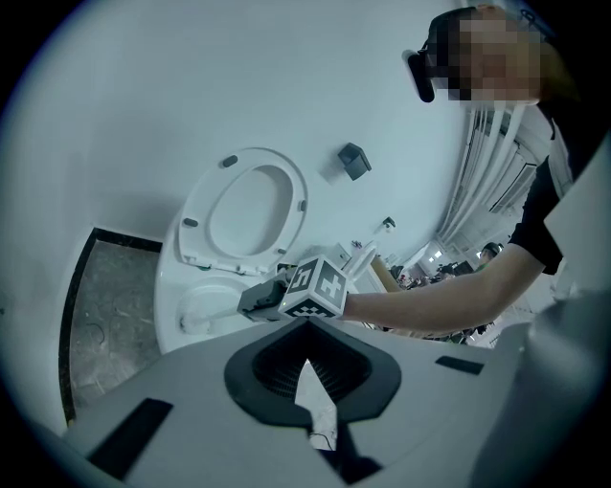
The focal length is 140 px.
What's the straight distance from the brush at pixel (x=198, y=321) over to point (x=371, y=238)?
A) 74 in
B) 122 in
A
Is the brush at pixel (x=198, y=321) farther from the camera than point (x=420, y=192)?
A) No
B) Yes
A
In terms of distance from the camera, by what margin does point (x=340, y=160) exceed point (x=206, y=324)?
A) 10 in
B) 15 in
A
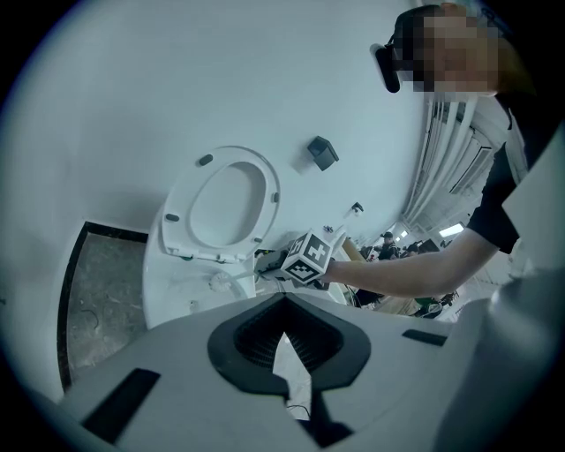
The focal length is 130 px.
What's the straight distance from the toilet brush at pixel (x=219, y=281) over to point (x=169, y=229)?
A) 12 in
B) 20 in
A
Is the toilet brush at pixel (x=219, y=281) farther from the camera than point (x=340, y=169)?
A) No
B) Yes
A
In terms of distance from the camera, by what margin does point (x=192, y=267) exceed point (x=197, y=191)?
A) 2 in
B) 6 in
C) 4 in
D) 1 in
C
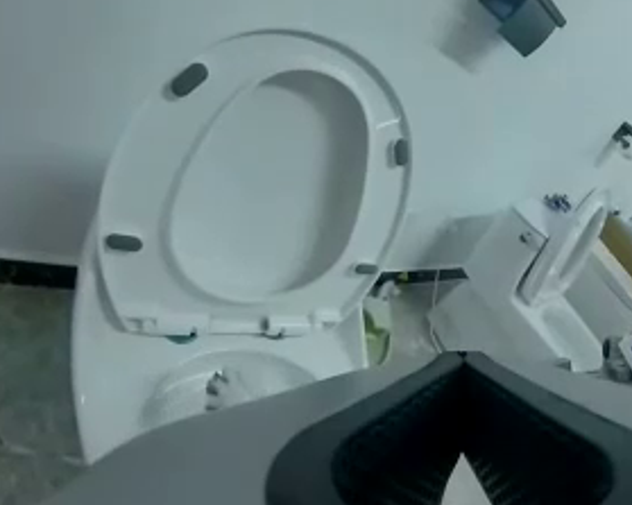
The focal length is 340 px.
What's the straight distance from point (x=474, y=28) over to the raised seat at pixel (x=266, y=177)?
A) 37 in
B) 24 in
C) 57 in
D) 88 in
B
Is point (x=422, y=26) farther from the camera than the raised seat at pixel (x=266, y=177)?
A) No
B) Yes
B
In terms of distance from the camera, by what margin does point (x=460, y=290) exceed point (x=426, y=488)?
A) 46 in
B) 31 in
A
